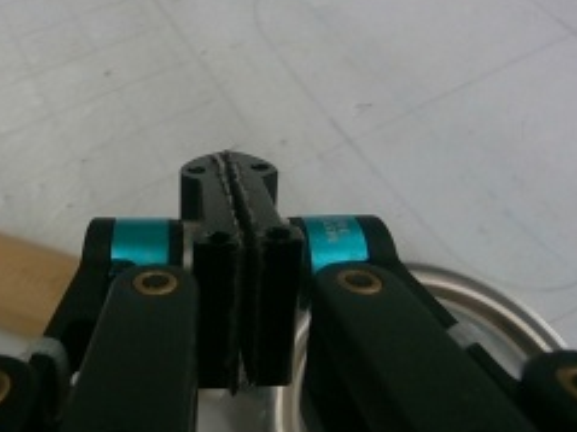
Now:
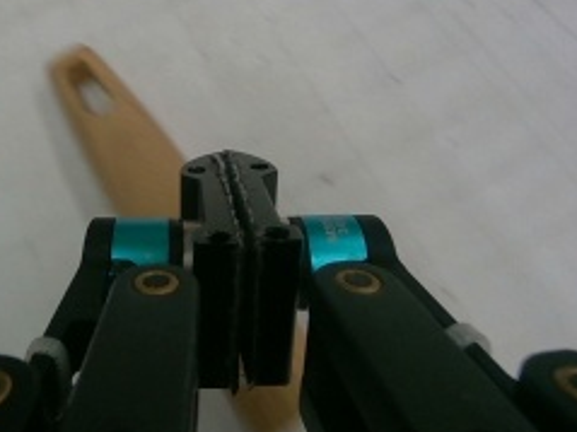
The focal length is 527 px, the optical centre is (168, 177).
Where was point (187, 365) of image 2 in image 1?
on the gripper
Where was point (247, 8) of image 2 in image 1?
[59, 148]
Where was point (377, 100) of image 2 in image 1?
hidden
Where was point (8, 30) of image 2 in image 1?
out of view
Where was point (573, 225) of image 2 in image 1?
hidden
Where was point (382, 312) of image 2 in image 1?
on the gripper
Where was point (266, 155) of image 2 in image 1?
hidden
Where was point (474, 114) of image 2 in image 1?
hidden
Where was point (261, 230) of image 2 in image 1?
on the gripper
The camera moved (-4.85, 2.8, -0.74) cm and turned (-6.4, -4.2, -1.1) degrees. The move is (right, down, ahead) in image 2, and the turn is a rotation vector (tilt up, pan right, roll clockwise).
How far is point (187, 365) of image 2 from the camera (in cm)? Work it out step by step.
Same point in image 1: it moves with the camera, so can't triangulate
Depth by eye ≈ 5.5 cm
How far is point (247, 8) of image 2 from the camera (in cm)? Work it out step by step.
Same point in image 1: (59, 148)
Lens distortion: small
Without the rotation = (59, 148) rotated by (6.4, 4.2, 1.1) degrees = (99, 87)
Shift in x = 99 − 247 = -148 px
Pixels from centre = 99 − 168 = -69 px
Depth = (focal length × move right − pixels from centre × move ahead) ÷ shift = (527 × (-4.85) − (-69) × (-0.74)) ÷ (-148) = (-2555.95 − 51.06) ÷ (-148) = -2607.01 ÷ (-148) = 17.6 cm
